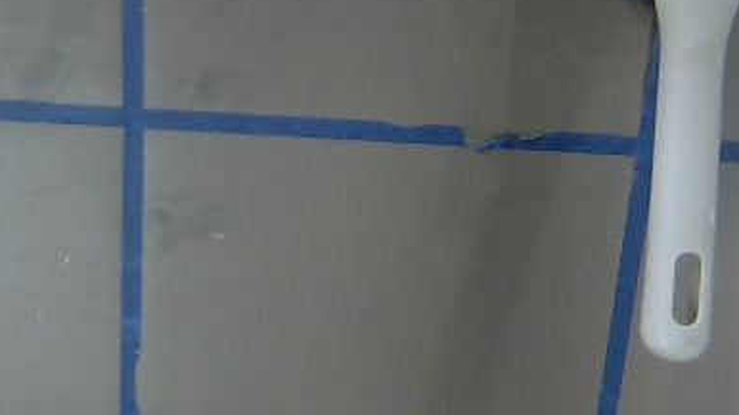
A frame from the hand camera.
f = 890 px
the brush handle at pixel (676, 306) measured length - 119 mm
the brush handle at pixel (676, 306) distance from viewpoint - 336 mm
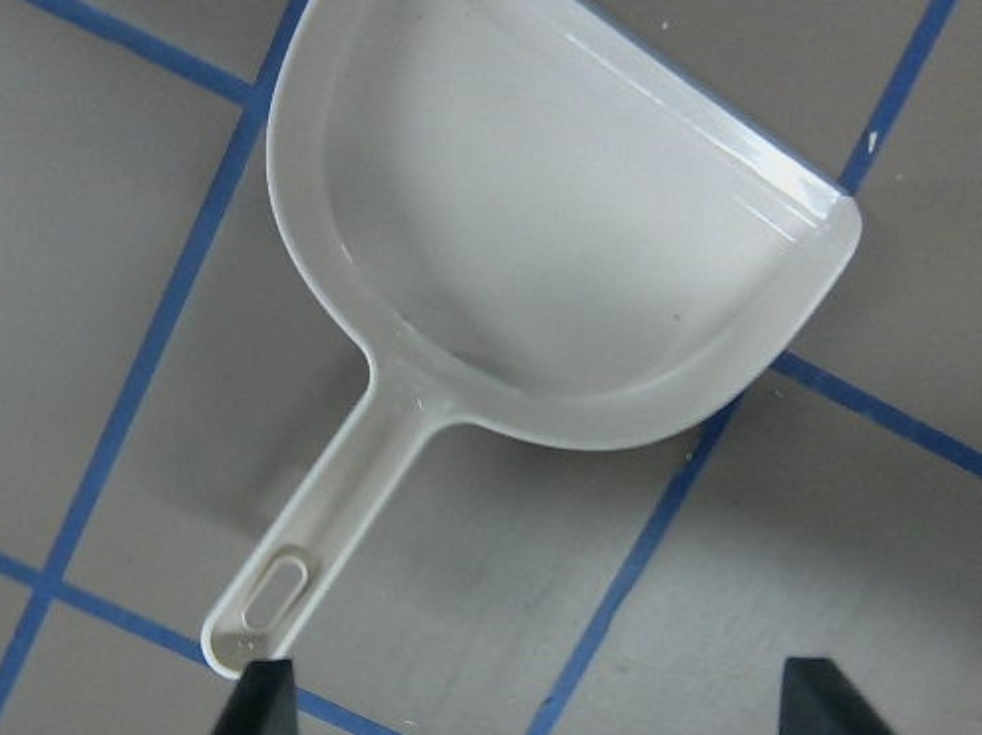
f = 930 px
the dustpan handle measured length - 137 mm
the dustpan handle distance from viewpoint - 350 mm
